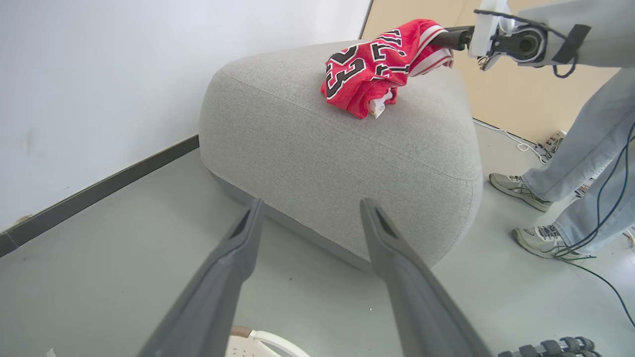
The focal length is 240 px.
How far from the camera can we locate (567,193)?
875 millimetres

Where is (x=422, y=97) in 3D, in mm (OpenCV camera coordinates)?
(214, -150, 486)

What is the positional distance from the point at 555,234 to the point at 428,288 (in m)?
1.011

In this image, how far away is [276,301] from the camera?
18.50 inches

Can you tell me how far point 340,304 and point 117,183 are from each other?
1.939 feet

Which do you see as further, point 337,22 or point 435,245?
point 337,22

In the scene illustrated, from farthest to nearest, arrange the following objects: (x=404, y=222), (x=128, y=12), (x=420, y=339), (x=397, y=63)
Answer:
(x=128, y=12) > (x=404, y=222) > (x=397, y=63) > (x=420, y=339)

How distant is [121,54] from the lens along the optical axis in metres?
0.458

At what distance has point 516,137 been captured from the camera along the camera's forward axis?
1.592 metres

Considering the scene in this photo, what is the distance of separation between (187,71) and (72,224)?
43.0cm

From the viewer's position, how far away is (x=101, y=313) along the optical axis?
386mm

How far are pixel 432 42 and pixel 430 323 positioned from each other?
1.324 ft

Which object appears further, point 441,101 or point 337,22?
point 337,22

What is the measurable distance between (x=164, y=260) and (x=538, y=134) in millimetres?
2097

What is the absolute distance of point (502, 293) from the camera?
60.7 centimetres

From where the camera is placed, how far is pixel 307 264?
21.52 inches

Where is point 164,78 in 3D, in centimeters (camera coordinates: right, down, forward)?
(-36.0, -22.6, 56.9)

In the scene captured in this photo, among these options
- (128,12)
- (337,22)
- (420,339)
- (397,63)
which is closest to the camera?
(420,339)

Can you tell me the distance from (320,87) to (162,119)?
17.61 inches

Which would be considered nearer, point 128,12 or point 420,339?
point 420,339

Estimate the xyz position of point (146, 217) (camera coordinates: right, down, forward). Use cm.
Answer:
(-38.9, 10.2, 54.9)

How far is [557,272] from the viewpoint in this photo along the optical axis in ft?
2.332

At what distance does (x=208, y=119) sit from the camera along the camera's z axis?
0.474 metres
